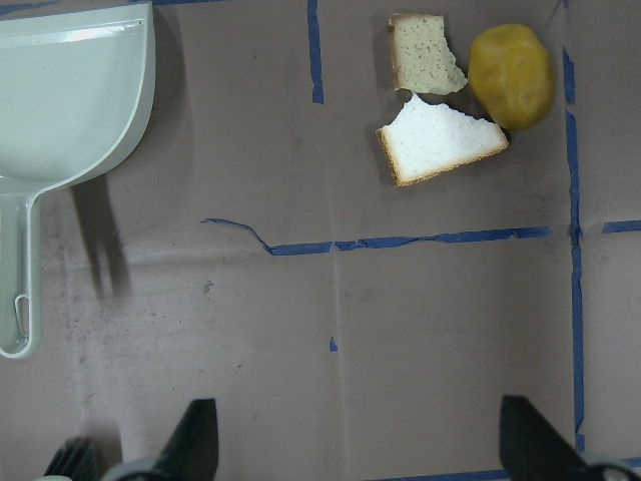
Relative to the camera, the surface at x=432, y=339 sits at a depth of 45.1cm.
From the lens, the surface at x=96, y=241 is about 44.0cm away.
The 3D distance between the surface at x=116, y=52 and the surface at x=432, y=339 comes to 39.9cm.
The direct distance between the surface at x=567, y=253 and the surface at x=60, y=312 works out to 48.8cm.
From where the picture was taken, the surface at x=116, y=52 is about 42.6cm away.
